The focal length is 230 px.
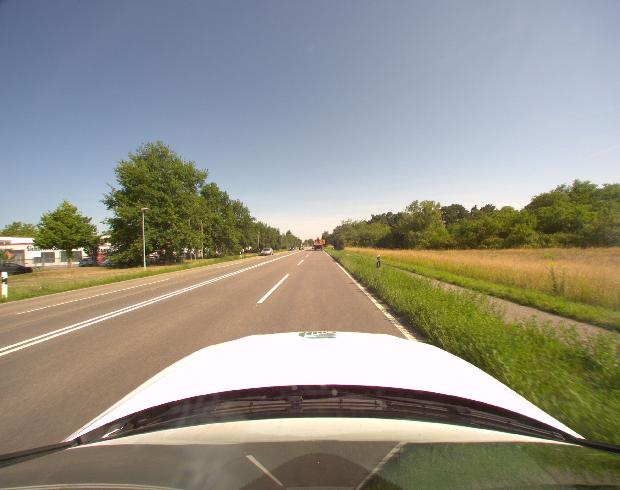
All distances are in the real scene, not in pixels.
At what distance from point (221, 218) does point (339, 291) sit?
3942cm

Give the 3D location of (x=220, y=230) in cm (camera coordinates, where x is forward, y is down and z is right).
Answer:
(4230, -242, -1704)

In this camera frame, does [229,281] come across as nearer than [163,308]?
No

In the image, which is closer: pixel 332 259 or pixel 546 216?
pixel 332 259

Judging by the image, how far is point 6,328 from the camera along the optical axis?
15.7 feet

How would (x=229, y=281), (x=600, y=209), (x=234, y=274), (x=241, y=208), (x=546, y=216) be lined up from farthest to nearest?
1. (x=241, y=208)
2. (x=546, y=216)
3. (x=600, y=209)
4. (x=234, y=274)
5. (x=229, y=281)

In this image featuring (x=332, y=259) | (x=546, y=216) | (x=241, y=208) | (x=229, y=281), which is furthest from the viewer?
(x=241, y=208)

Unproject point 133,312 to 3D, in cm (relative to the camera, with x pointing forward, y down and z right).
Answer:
(549, 161, -428)

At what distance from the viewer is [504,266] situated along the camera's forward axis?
9.09m

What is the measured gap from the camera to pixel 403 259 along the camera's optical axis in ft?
58.0

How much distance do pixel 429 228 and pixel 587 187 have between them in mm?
24970

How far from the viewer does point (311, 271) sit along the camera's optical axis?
13285 millimetres

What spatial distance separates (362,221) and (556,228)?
49349 mm

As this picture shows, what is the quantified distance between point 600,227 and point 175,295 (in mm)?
43012

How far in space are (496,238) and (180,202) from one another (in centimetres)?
4458

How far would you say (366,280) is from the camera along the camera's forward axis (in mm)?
9029

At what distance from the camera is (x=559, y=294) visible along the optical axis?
5966 mm

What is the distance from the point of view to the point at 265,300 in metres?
6.55

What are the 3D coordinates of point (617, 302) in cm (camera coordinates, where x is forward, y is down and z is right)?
(488, 123, 638)

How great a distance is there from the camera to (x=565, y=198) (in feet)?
124

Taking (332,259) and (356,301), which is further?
(332,259)

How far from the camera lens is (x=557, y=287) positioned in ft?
20.1

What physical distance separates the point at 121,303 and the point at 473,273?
1237 cm
